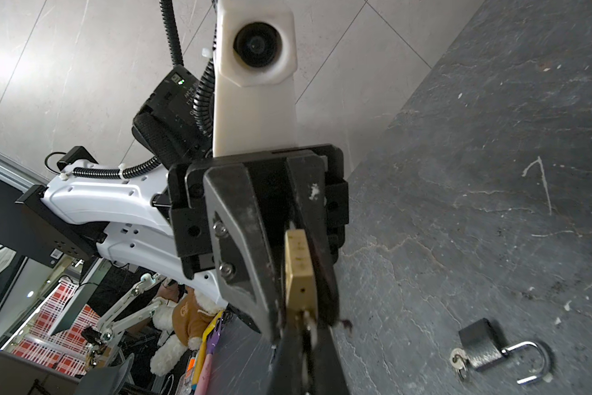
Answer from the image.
**Question:** Relative to the hand, does the black steel-shackled padlock at 481,352 fall on the left or right? Answer in a sentence.
**Answer:** From the hand's current position, the black steel-shackled padlock at 481,352 is to the right.

**Question:** How far should I advance the hand so its fingertips are level with the black steel-shackled padlock at 481,352? Measure in inches. Answer in a sentence.
**Answer:** The forward offset of the black steel-shackled padlock at 481,352 from the gripper's fingertips along the gripper's axis is 4.0 inches.

**Question:** In the wrist image, what vertical offset does the black steel-shackled padlock at 481,352 have from the end effector's pointing axis? Measure in inches. Answer in a sentence.
**Answer:** According to the wrist camera, the black steel-shackled padlock at 481,352 sits relative to the claw's center line at 6.3 inches down.

